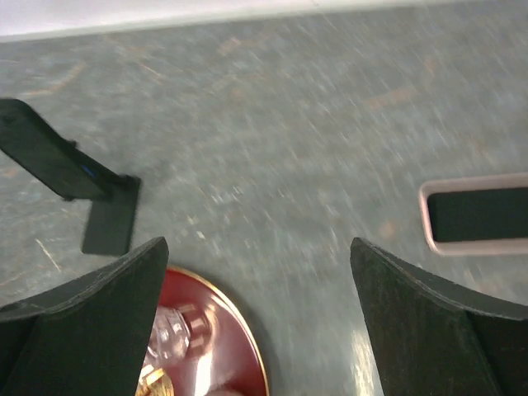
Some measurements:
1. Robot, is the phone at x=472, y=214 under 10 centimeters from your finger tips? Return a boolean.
false
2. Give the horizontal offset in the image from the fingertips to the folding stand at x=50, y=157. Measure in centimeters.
21.6 centimeters to the left
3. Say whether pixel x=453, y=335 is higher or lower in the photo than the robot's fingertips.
lower
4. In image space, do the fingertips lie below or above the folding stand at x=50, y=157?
below
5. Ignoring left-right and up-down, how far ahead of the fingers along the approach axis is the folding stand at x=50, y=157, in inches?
about 6.6 inches
